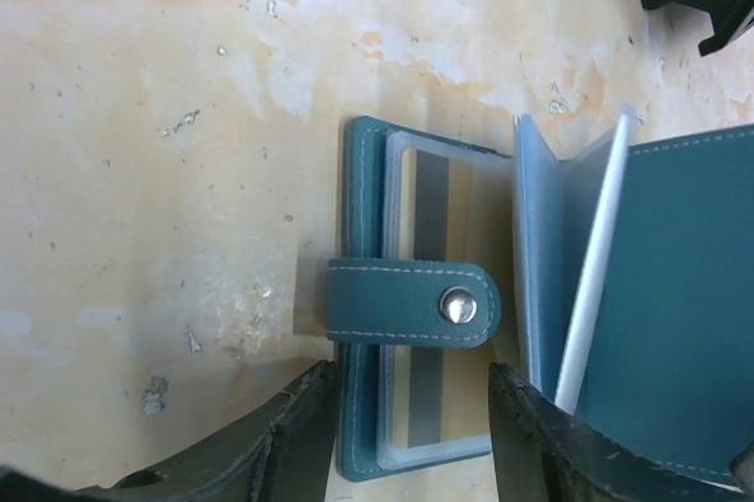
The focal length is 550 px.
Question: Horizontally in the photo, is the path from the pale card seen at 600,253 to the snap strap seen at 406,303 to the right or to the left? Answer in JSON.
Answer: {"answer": "left"}

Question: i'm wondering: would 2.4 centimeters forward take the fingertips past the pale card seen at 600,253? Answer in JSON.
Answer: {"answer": false}

